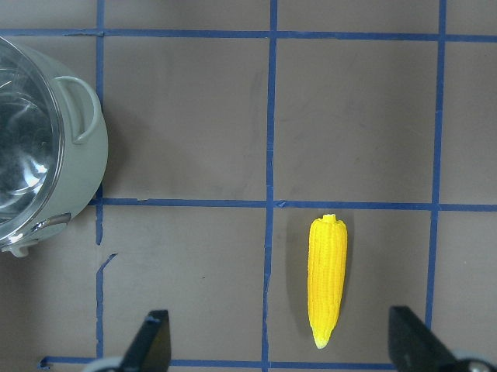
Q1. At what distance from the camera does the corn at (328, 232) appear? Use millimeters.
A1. Its depth is about 472 millimeters.

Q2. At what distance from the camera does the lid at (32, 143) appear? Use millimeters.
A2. Its depth is about 463 millimeters.

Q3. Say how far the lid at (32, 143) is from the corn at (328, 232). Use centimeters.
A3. Approximately 40.0 centimeters.

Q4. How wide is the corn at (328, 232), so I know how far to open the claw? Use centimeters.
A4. 4.7 centimeters or so.

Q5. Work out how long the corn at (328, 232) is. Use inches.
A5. Around 7.4 inches, longest side.

